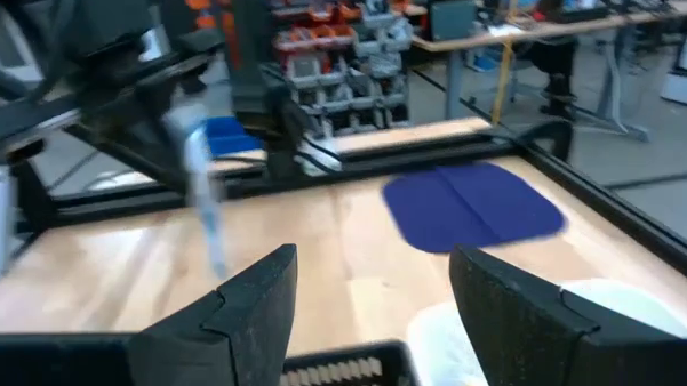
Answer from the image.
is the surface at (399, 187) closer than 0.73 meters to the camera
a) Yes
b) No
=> a
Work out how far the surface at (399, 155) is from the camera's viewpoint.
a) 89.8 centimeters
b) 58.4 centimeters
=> b
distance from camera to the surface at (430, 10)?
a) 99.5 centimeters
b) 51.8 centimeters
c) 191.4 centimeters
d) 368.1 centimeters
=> c
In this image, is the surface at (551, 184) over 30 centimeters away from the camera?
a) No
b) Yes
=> b
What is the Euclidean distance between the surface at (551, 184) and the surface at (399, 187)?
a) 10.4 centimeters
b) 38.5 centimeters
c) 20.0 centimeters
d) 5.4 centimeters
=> c
